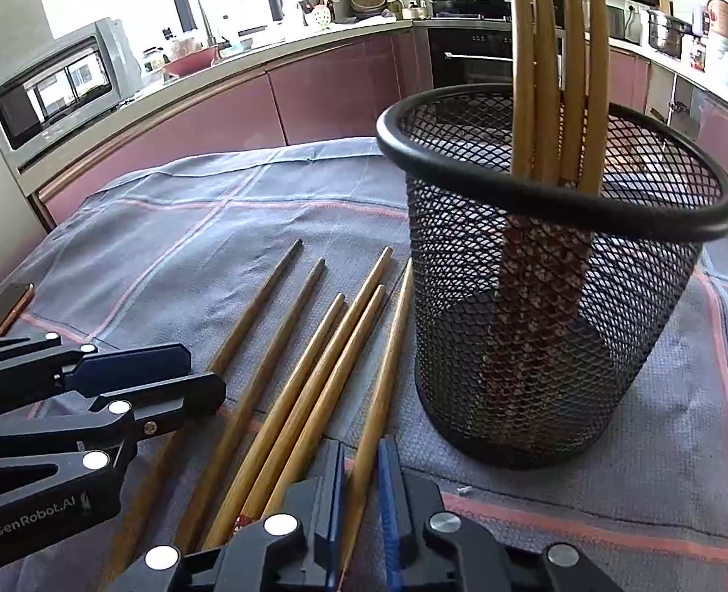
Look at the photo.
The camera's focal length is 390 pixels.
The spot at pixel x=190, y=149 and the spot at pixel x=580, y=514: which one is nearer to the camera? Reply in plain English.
The closer one is the spot at pixel x=580, y=514.
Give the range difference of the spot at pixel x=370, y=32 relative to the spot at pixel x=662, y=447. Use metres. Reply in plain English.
Roughly 1.34 metres farther from the camera.
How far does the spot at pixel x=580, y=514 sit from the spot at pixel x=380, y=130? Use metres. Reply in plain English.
That's roughly 0.12 metres.
